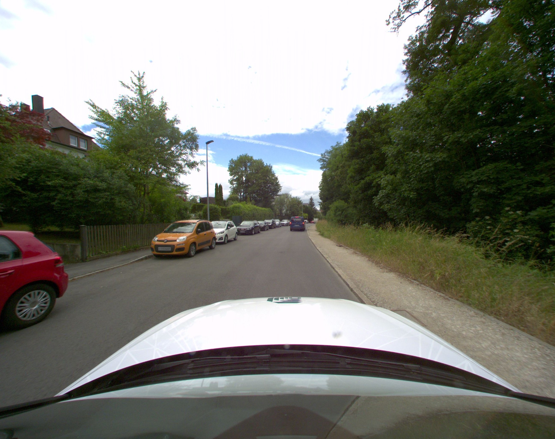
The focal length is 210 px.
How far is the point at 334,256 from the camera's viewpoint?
790cm

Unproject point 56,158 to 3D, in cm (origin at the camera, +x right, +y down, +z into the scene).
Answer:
(-945, -246, 872)

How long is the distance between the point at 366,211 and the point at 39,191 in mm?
18372

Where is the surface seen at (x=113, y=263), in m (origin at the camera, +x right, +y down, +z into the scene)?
(-5.89, 1.57, 7.28)

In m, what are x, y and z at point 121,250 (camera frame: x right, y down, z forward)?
(-7.00, 1.38, 9.07)

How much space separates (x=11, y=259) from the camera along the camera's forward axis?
2964 mm

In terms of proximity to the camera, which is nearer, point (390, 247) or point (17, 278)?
point (17, 278)

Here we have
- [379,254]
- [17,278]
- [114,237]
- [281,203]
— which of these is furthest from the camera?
[281,203]

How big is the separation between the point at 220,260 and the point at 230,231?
632 cm

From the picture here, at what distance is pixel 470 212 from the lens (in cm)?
894

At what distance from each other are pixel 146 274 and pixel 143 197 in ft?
22.3

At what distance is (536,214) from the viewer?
6.15m

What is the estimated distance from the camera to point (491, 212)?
8404 mm

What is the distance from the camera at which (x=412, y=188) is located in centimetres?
962

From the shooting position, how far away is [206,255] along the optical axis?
902 cm

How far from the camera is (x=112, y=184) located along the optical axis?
10125 millimetres

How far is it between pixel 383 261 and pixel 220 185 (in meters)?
30.5

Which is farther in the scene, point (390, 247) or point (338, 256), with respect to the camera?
point (338, 256)

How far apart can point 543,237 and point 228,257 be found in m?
10.5

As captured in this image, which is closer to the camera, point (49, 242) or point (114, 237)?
point (49, 242)

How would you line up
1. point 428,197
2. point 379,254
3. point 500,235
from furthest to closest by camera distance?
1. point 428,197
2. point 500,235
3. point 379,254

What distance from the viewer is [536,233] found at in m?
6.58

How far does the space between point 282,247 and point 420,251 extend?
7.09m
